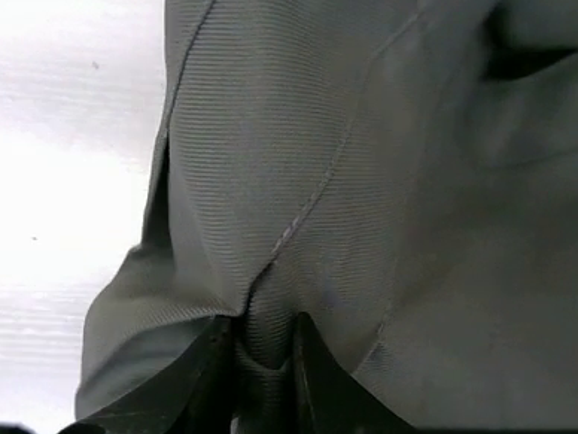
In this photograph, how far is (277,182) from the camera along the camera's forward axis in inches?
5.51

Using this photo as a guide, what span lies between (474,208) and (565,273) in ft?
0.20

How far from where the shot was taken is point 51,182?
13.01 inches

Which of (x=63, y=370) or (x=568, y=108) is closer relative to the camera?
(x=568, y=108)

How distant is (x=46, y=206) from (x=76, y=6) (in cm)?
11.1

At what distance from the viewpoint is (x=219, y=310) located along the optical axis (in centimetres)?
13.5

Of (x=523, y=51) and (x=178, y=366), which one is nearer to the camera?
(x=178, y=366)

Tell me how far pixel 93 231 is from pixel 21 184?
0.05 meters

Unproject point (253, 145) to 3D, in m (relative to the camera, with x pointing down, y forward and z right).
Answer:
(-0.017, 0.141, -0.008)

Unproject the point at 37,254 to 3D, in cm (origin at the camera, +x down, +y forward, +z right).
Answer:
(2.2, 33.4, -14.4)

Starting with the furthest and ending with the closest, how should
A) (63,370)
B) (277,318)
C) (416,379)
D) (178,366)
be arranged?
(63,370)
(416,379)
(277,318)
(178,366)

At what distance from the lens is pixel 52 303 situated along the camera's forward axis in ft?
1.10

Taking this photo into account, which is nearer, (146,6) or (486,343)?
(486,343)

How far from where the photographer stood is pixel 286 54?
0.474 feet

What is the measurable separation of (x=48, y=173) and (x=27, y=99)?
0.139ft

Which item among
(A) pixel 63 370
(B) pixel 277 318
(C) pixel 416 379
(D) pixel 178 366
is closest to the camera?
(D) pixel 178 366

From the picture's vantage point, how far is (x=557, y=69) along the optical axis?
313 mm

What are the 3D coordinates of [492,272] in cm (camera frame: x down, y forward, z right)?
(2.9, 30.3, 10.6)

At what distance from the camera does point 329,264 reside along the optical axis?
0.463 feet

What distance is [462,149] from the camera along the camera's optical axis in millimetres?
306

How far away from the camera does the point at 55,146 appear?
329 millimetres

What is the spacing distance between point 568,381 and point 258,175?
23.6 cm

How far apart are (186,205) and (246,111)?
0.03m
